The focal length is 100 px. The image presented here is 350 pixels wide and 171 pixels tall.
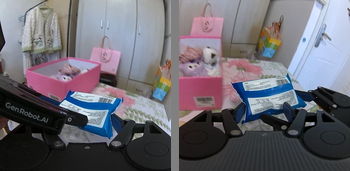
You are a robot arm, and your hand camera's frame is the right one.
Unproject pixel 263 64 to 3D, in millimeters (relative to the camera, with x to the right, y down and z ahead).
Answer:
(-5, -108, 499)

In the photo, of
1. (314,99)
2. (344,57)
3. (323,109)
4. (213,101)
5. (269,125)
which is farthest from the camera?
(344,57)

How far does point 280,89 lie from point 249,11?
42.13 inches

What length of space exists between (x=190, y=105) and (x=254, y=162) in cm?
23.1

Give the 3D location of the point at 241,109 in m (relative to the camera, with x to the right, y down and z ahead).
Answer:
(-0.030, 0.032, 0.124)

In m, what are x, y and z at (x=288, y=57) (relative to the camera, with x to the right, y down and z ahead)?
(0.196, -0.224, 0.744)

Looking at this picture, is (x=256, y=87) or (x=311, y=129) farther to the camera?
(x=256, y=87)

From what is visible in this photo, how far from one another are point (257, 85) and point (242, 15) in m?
1.032

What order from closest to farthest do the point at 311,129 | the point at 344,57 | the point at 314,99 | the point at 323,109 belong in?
the point at 311,129 < the point at 323,109 < the point at 314,99 < the point at 344,57

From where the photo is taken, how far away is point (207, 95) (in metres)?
0.187

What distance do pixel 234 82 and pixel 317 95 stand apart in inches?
10.61

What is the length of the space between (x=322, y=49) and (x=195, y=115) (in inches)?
38.57

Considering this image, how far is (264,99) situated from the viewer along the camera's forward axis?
15.8 cm

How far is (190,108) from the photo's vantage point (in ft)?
0.629

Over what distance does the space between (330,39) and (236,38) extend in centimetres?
98.4

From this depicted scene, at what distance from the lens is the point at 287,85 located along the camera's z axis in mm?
185

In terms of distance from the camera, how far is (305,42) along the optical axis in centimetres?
64.7

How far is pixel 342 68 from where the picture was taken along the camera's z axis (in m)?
1.082

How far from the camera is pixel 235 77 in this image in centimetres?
36.1

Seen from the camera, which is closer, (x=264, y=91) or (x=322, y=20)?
(x=264, y=91)

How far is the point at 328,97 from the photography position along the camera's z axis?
0.157 meters

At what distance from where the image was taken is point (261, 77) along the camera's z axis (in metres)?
0.405

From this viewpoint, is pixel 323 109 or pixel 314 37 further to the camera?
pixel 314 37
